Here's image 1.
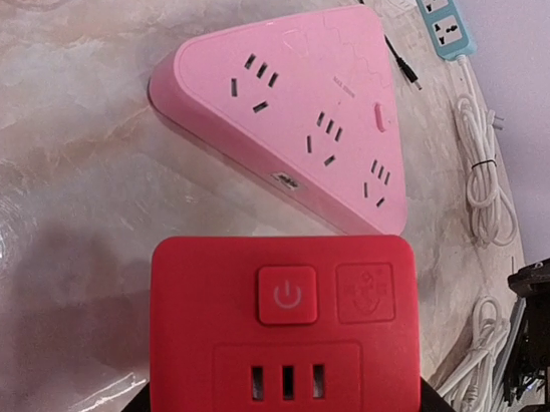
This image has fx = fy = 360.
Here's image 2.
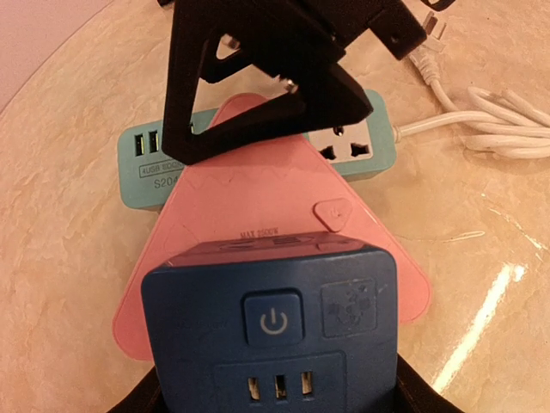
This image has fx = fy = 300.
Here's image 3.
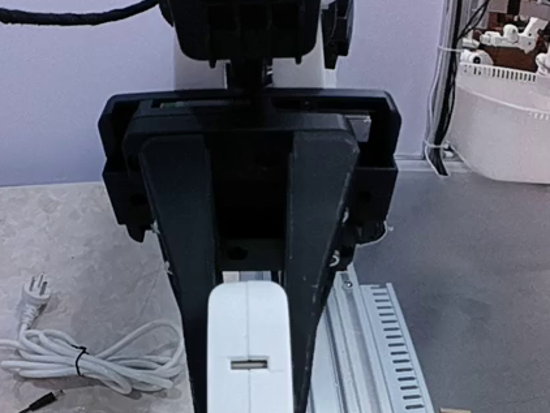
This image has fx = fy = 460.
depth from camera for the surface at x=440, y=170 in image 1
316 mm
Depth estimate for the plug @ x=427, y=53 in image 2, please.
204 mm
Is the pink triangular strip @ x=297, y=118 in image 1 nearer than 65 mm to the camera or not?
No
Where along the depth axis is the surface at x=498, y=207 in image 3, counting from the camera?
678 mm
